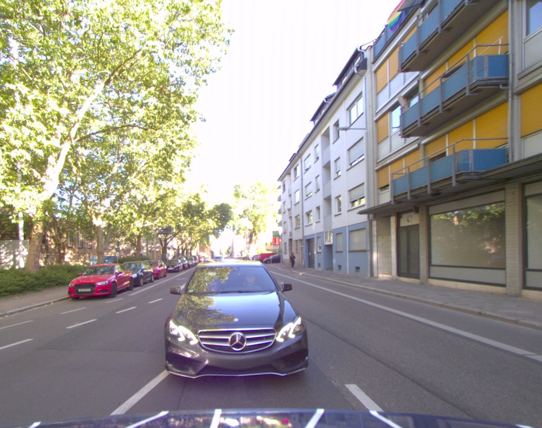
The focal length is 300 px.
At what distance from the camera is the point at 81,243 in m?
47.0

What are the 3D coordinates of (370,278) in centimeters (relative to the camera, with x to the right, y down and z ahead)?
(549, 381, 1820)

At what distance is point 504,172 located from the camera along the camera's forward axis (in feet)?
32.0

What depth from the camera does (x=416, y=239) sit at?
15.1 metres

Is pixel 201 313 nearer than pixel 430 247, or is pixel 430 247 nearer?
pixel 201 313

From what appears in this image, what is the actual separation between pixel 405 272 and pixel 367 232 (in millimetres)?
4244

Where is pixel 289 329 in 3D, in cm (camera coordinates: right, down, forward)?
(20, 141, 361)

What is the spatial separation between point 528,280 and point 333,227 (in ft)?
50.4

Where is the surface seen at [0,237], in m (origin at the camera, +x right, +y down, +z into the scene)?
(-36.78, 2.90, 35.27)

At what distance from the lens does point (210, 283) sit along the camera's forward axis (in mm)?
5104

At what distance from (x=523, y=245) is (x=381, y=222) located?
26.9ft

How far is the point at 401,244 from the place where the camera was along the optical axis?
1615 cm

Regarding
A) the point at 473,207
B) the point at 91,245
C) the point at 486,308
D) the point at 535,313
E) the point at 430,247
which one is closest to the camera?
the point at 535,313

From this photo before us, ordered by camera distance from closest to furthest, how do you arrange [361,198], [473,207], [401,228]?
[473,207] < [401,228] < [361,198]

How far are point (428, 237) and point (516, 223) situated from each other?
3.96 m

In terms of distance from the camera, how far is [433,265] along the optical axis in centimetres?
1403

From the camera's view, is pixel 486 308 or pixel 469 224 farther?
pixel 469 224

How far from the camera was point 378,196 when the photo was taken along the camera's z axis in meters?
18.4

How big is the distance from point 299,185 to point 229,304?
3205 centimetres

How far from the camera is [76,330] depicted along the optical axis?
6343 millimetres

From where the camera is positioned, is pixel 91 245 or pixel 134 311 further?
pixel 91 245

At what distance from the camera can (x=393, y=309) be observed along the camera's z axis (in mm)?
9640

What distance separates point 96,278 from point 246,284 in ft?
29.8
